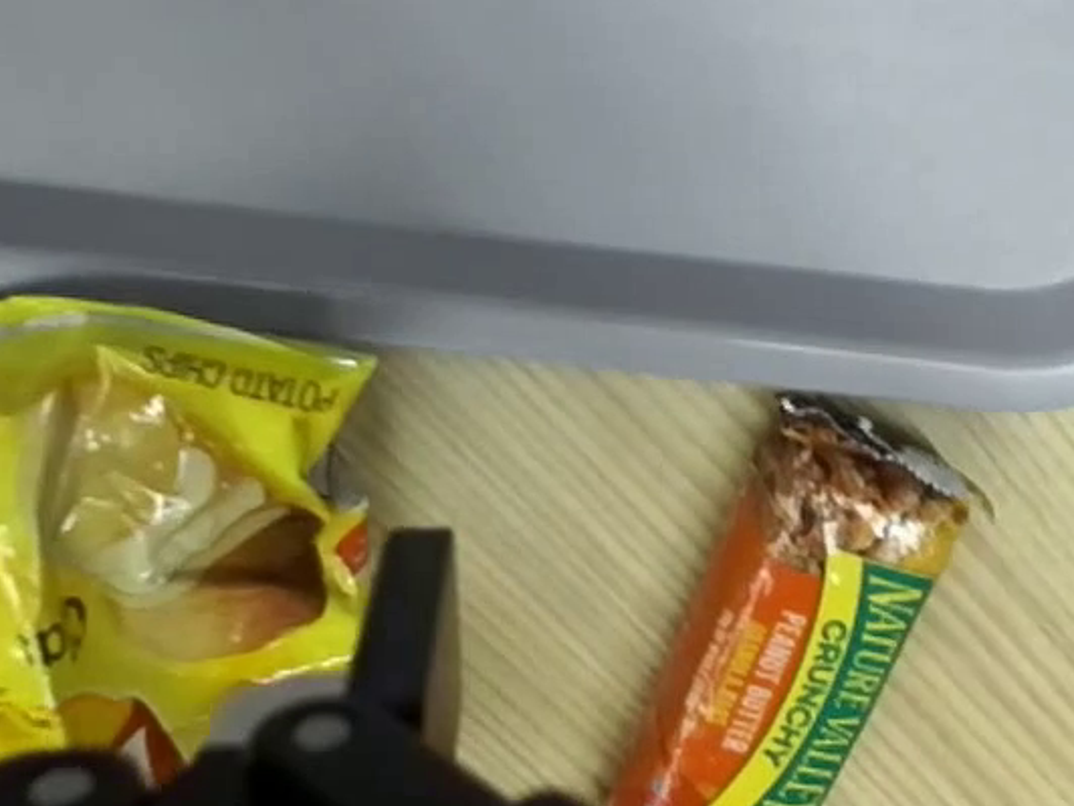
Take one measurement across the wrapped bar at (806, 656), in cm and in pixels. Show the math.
Real size ≈ 4.4 cm
Endpoints: (690, 603), (883, 692)
Size in the image = √((883 − 690)² + (692 − 603)²) = 213 px
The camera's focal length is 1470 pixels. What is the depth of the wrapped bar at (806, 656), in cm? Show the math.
Depth = focal length × real size ÷ size in the image = 1470 × 4.4 ÷ 213 = 30.4 cm
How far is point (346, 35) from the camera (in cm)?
27.4
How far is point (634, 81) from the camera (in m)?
0.28
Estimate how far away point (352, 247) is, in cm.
28.5
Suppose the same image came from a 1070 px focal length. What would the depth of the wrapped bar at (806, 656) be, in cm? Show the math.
Depth = focal length × real size ÷ size in the image = 1070 × 4.4 ÷ 213 = 22.1 cm
